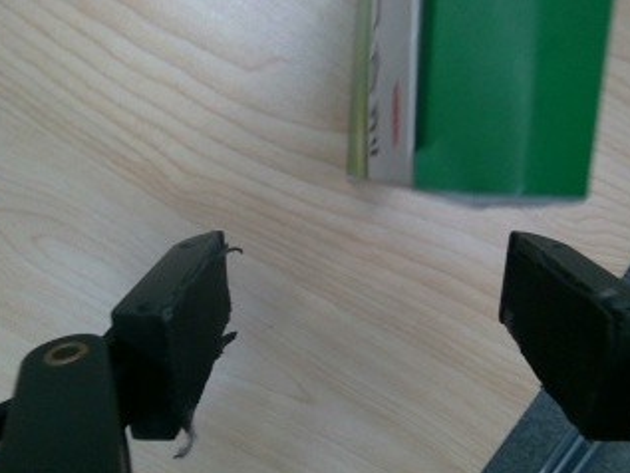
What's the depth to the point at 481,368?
217 millimeters

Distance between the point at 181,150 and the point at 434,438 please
191 millimeters

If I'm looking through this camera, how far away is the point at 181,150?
197 millimeters

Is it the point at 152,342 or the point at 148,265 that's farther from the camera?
The point at 148,265

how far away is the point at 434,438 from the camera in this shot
222 millimeters

